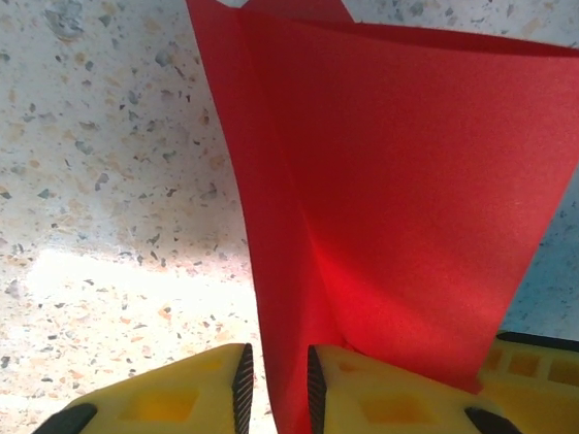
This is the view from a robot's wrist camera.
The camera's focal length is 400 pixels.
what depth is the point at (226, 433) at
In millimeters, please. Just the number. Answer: 64
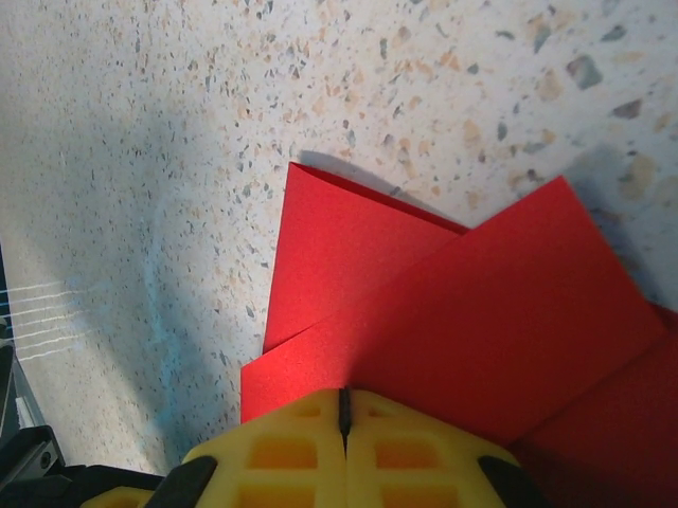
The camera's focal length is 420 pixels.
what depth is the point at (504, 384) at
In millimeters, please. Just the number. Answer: 66
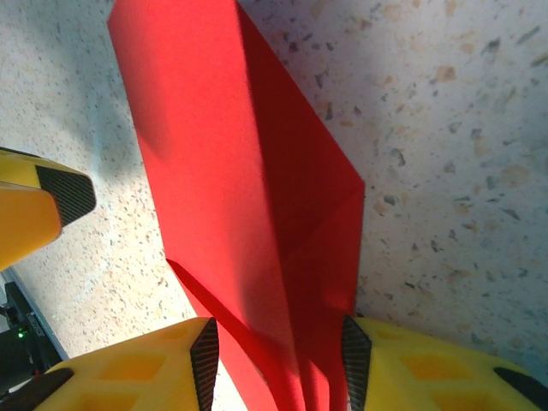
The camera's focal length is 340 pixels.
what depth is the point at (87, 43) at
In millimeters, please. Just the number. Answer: 168
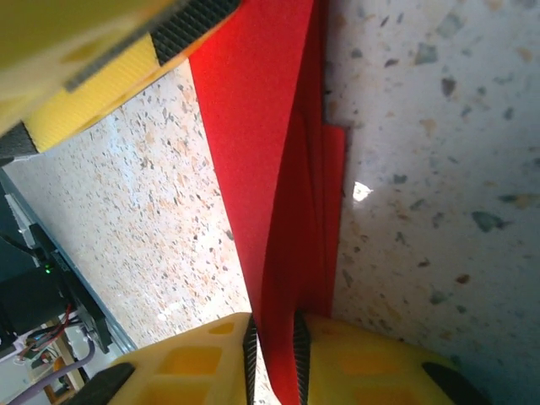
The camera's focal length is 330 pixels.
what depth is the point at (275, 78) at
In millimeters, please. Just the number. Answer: 66
